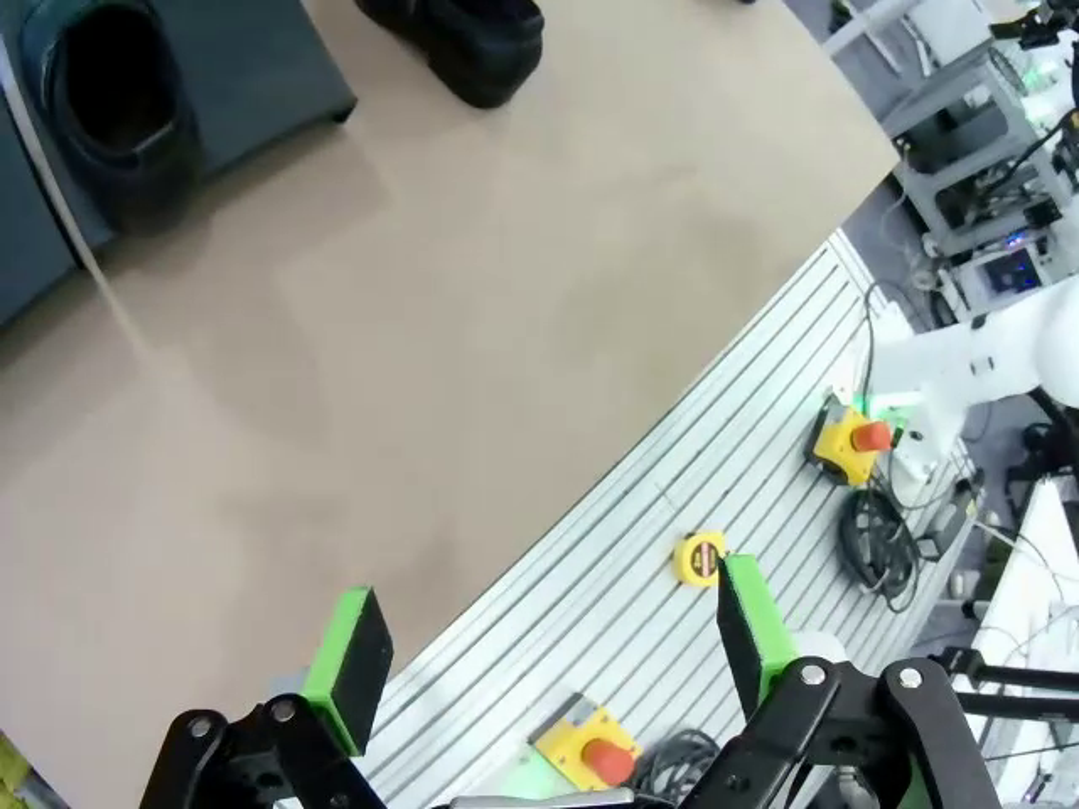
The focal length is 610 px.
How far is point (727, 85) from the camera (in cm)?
62.0
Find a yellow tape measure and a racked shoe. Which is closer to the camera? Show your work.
Yellow tape measure: pixel (698, 558), depth: about 64.4 cm
Racked shoe: pixel (110, 103), depth: about 27.7 cm
Comparison: 27.7 < 64.4
Closer to the camera: racked shoe
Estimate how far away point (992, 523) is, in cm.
211.8
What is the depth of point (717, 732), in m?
0.644
